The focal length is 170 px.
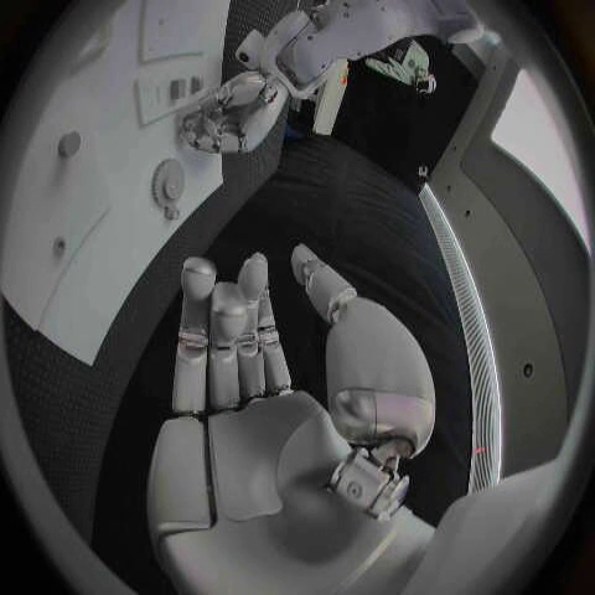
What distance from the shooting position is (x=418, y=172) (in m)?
1.95

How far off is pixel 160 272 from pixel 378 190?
2176mm

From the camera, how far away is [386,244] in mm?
1207

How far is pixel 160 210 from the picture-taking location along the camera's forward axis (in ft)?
0.65

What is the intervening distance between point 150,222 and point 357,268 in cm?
102.2

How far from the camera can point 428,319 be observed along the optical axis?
95.5 centimetres

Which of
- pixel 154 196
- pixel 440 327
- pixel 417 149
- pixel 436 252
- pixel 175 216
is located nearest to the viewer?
pixel 154 196

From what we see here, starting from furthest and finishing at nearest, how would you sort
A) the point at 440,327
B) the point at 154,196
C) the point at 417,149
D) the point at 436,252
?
the point at 417,149
the point at 436,252
the point at 440,327
the point at 154,196

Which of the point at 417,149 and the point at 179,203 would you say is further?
the point at 417,149

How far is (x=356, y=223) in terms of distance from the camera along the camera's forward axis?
3.985 ft

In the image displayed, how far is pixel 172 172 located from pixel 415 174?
3200 millimetres

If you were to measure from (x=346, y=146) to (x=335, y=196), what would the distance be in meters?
1.57

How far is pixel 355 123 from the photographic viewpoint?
195.5 centimetres

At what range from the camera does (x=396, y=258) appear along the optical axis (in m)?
1.16

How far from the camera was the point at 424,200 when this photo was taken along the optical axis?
2020mm

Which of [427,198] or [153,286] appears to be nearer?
[153,286]

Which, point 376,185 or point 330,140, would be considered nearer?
point 376,185

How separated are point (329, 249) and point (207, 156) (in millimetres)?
839

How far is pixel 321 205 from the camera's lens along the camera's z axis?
120.5 centimetres

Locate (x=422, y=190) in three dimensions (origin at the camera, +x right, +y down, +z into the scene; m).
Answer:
(2.184, -1.433, 2.080)

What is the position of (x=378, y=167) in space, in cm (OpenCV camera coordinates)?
(137.9, -165.4, 215.9)

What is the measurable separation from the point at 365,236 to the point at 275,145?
88.1 cm

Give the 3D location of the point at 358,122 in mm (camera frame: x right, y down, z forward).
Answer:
(1022, -2171, 1913)
